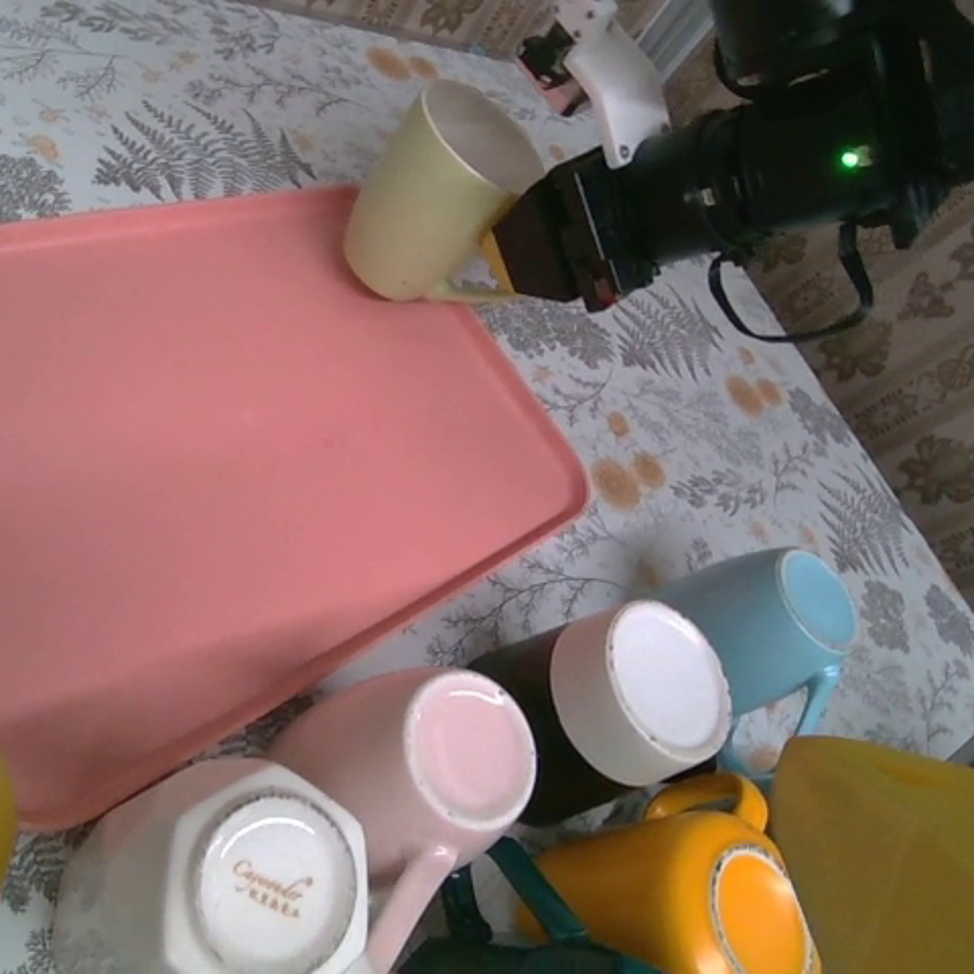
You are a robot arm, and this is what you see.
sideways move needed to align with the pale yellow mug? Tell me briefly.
Approximately 0.024 meters to the right.
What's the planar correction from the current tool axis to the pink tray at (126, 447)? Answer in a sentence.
Move the gripper 0.120 meters to the left and 0.072 meters down.
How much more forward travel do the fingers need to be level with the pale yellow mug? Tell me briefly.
0.391 meters along the approach axis.
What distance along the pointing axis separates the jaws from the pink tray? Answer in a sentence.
The pink tray is 0.271 meters ahead.
